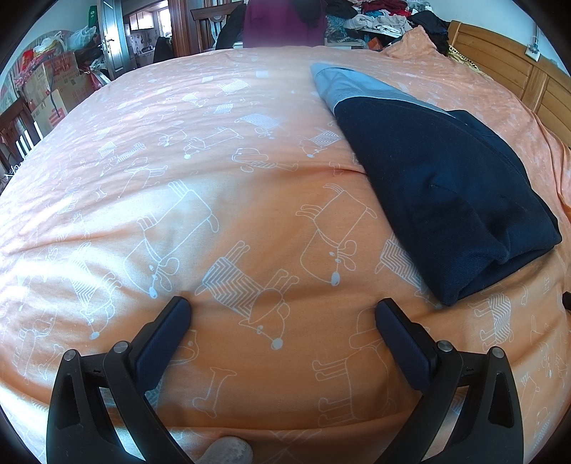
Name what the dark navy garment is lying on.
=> the orange patterned bedsheet
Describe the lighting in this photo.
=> The scene is lit by soft, fairly bright light, with glare near the top left.
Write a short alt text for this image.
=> A two-fingered black gripper hovers over an orange patterned bed with a folded navy garment on it.
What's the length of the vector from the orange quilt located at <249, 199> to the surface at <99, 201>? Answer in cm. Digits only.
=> 13.1
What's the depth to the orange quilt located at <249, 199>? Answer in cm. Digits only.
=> 13.3
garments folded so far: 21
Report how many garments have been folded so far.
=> So far, 21 garments have been folded.
